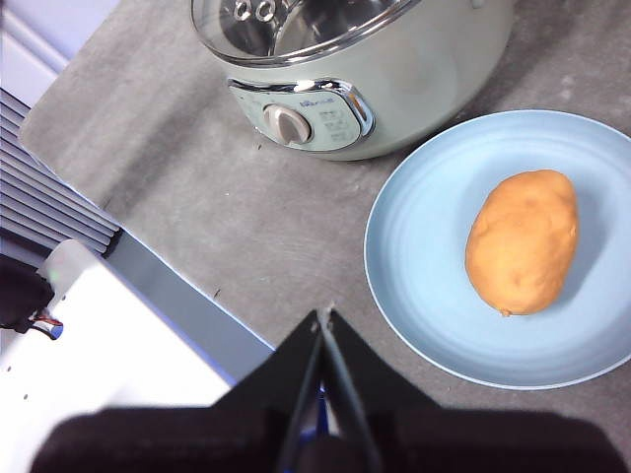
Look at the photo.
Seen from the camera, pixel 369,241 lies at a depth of 13.5 in.
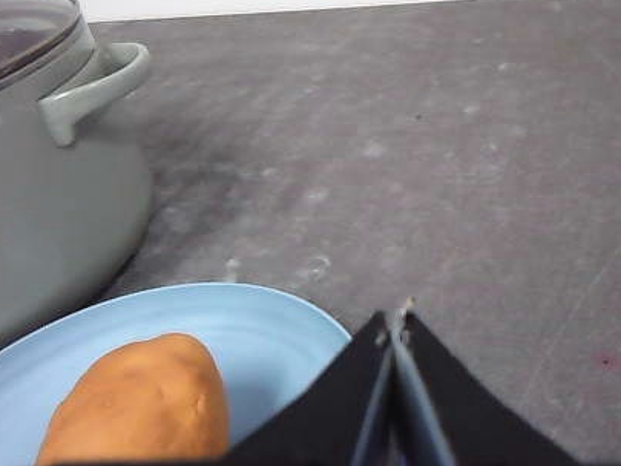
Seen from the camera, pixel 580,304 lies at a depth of 12.5 in.
